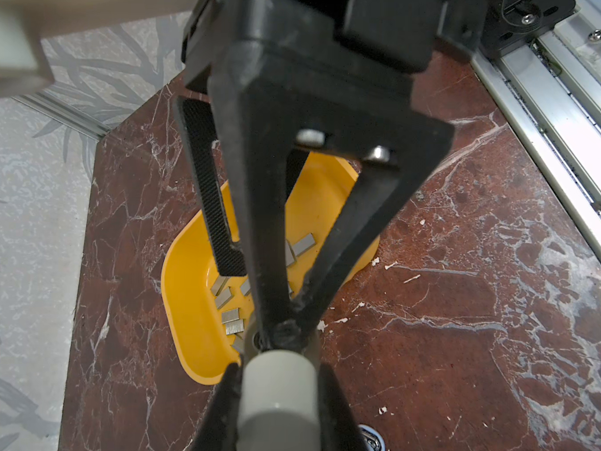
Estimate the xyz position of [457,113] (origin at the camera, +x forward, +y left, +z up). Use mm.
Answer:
(297, -152, 104)

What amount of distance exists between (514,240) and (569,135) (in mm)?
91

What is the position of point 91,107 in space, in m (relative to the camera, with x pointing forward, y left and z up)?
(0.688, 0.513, 0.270)

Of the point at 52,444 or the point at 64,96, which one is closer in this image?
the point at 52,444

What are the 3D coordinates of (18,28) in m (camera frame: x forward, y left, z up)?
(0.063, 0.066, 0.043)

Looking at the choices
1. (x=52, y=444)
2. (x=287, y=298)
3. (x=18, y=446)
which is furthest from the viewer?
(x=52, y=444)

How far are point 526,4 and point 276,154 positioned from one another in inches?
13.61

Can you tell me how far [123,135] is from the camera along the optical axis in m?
0.635

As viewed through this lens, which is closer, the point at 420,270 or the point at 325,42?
the point at 325,42

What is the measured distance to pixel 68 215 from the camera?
2.044 feet

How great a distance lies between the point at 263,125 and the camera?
0.203 ft

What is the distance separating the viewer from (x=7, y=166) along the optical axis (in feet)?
1.808

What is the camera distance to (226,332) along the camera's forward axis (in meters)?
0.355

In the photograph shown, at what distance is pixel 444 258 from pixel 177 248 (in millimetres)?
291

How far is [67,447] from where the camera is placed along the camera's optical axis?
0.451 m

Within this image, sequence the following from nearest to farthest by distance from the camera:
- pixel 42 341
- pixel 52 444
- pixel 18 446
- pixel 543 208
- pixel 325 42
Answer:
pixel 325 42 < pixel 543 208 < pixel 18 446 < pixel 52 444 < pixel 42 341

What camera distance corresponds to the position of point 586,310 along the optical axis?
22.2cm

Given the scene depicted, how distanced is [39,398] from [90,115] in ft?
1.901

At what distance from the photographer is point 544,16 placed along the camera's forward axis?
27.1 centimetres

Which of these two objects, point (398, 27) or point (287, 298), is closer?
point (398, 27)

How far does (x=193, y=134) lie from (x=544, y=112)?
0.294 meters

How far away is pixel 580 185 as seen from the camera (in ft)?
0.806

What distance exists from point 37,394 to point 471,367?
0.646 m
